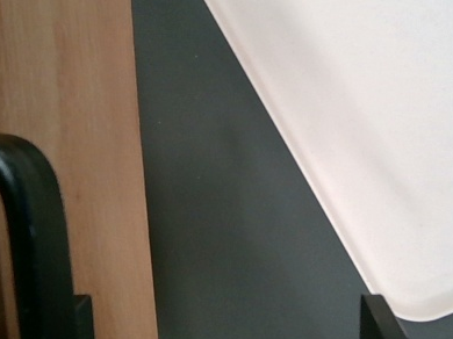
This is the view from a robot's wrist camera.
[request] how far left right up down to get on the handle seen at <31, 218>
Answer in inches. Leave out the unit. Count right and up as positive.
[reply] (-1.5, 1.8)
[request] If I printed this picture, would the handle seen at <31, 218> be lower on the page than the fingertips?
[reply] no
